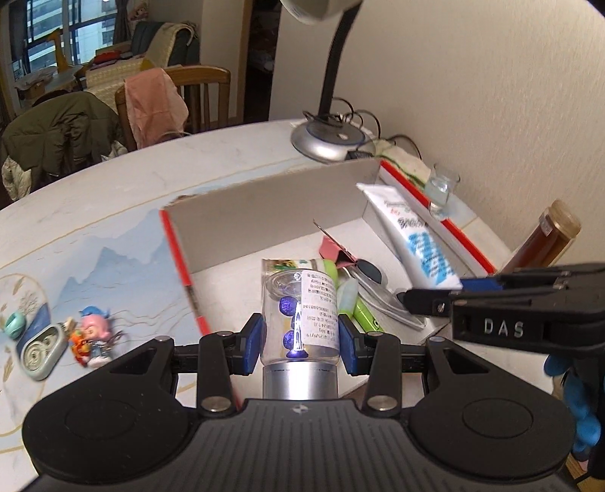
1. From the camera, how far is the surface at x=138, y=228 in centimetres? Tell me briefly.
From the lens, the surface at x=138, y=228 is about 35.6 centimeters away.
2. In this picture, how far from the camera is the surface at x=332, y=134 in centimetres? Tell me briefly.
The camera is separated from the surface at x=332, y=134 by 54.6 centimeters.
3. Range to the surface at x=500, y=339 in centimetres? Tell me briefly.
The surface at x=500, y=339 lies at roughly 9.1 centimeters from the camera.
